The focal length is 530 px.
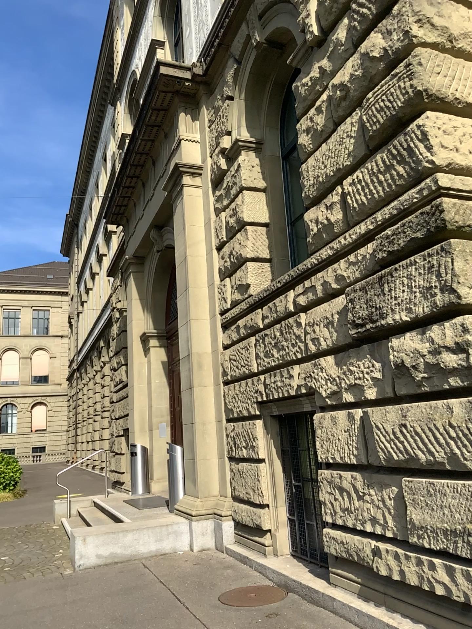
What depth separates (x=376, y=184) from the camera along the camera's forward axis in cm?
428

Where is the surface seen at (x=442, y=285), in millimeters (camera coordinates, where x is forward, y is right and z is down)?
(3484, 1376, -151)

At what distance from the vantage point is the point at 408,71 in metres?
3.98

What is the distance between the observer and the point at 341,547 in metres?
4.44

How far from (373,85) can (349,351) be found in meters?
2.20

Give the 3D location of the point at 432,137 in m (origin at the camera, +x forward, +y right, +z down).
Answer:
(3.77, 1.42, -1.22)

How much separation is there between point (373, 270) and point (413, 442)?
135 centimetres

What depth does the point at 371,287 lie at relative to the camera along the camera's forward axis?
4.16 metres

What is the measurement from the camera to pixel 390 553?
12.6 feet

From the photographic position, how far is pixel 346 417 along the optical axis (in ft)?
14.7

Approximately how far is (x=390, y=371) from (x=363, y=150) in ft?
6.21

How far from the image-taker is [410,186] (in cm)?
394

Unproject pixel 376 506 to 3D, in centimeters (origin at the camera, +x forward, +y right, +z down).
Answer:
(401, 108, 151)

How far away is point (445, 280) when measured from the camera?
11.4 ft

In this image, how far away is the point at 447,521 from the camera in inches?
129
